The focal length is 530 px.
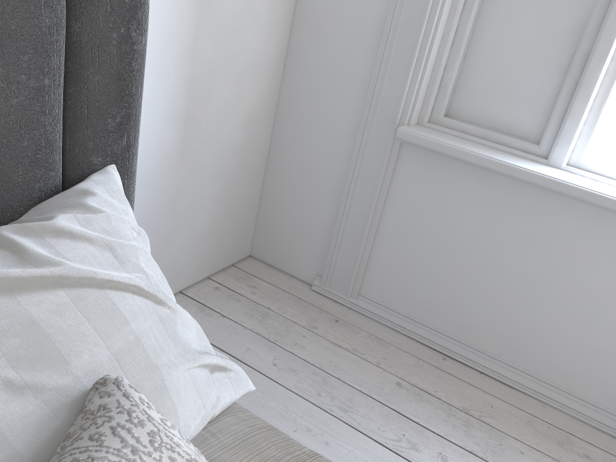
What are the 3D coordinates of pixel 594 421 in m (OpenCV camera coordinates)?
(1.04, 0.70, 1.93)

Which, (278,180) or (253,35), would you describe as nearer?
(253,35)

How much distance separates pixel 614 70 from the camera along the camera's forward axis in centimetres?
173

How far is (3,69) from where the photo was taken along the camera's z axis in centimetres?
70

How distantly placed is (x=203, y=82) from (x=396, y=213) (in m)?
0.89

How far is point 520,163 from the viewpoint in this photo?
182 centimetres

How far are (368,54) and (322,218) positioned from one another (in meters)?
0.70

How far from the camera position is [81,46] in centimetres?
80

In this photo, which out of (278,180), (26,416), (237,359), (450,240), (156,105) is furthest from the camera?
(278,180)

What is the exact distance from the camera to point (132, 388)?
2.12 feet

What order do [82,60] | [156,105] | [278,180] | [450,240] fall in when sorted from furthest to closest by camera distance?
[278,180] → [450,240] → [156,105] → [82,60]

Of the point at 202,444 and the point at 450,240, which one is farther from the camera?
the point at 450,240

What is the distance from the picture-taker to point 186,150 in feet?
6.18

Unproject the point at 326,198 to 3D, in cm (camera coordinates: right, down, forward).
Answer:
(8, -13, 228)

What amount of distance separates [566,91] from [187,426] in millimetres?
1655

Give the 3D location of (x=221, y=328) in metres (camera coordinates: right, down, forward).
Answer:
(-0.32, 0.37, 2.01)

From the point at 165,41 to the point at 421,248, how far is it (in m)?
1.21

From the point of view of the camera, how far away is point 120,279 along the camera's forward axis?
0.75 meters

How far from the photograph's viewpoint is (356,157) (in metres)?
2.14

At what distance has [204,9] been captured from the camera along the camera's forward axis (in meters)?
1.70

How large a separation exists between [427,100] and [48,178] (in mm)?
1529

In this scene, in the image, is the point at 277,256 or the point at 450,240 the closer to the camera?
the point at 450,240

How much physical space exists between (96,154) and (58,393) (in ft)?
1.35
